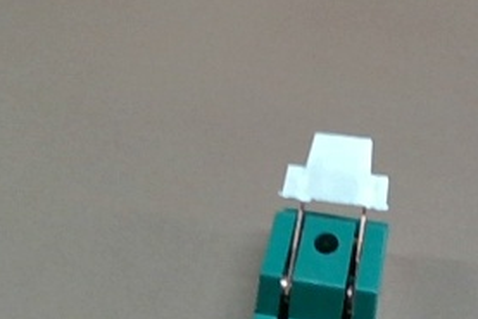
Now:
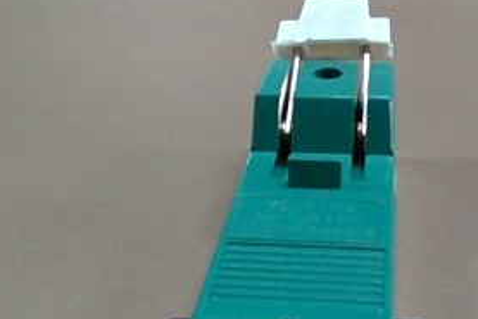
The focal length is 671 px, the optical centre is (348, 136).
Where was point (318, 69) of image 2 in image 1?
[318, 235]
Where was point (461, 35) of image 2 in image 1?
[477, 55]
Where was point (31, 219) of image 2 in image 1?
[71, 307]
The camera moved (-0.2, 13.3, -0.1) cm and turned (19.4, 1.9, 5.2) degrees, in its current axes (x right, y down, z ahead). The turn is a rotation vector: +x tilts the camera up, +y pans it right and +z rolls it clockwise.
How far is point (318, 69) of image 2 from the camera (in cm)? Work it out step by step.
Same point in image 1: (318, 235)
Lens distortion: small
With the camera's turn undone = (318, 235) rotated by (-19.4, -1.9, -5.2) degrees = (312, 494)
Disparity in y = 494 - 69 = 425 px
Pixels from centre = 494 - 136 = 358 px
Depth = (focal length · move down - pixels from centre · move ahead) / disparity = (671 · 13.3 - 358 · (-0.1)) / 425 = (8924.3 - (-35.8)) / 425 = 8960.1 / 425 = 21.1 cm
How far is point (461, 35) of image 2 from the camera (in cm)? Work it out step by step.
Same point in image 1: (477, 55)
Lens distortion: small
With the camera's turn undone = (477, 55) rotated by (-19.4, -1.9, -5.2) degrees = (458, 274)
Disparity in y = 274 - 35 = 239 px
Pixels from centre = 274 - 136 = 138 px
Depth = (focal length · move down - pixels from centre · move ahead) / disparity = (671 · 13.3 - 138 · (-0.1)) / 239 = (8924.3 - (-13.8)) / 239 = 8938.1 / 239 = 37.4 cm
